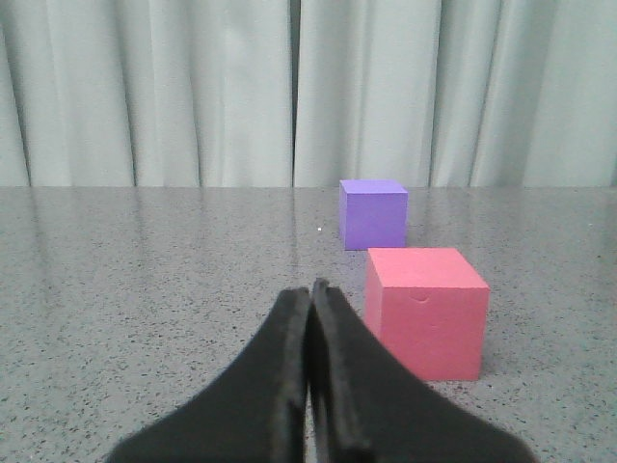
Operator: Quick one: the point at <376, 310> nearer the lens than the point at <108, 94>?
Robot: Yes
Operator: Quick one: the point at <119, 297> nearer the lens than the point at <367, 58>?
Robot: Yes
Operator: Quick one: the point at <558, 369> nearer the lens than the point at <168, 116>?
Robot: Yes
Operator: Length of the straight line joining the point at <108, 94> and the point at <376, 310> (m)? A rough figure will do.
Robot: Roughly 0.53 metres
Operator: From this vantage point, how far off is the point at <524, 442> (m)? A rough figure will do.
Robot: Roughly 0.24 metres
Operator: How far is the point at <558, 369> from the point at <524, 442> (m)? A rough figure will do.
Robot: Roughly 0.08 metres
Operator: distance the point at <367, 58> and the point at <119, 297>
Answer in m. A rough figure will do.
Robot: Roughly 0.47 metres
